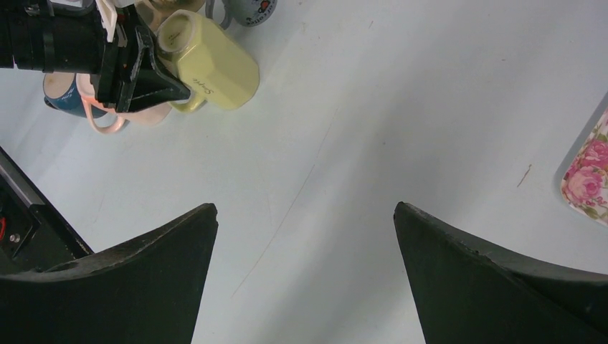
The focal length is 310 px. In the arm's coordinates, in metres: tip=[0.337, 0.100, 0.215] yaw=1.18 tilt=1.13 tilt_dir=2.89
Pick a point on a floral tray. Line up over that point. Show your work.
Floral tray: at (586, 178)
Going straight down, the gripper lands at: (360, 227)
Error right in the image: about 0.208 m
Error up in the image: about 0.039 m
Image right, in the arm's axes = (cos(yaw), sin(yaw)) = (cos(1.18), sin(1.18)) = (0.381, 0.925)
Image up, in the arm's axes = (-sin(yaw), cos(yaw)) = (-0.925, 0.381)
Move = error right * image right + error up * image up = 0.208 * (0.381, 0.925) + 0.039 * (-0.925, 0.381) = (0.043, 0.207) m
Target = tip + move = (0.337, 0.100) + (0.043, 0.207) = (0.380, 0.307) m
Distance to move = sqrt(0.043^2 + 0.207^2) = 0.211 m
Lined up to begin with (within 0.02 m)? 0.211 >= 0.02, so no
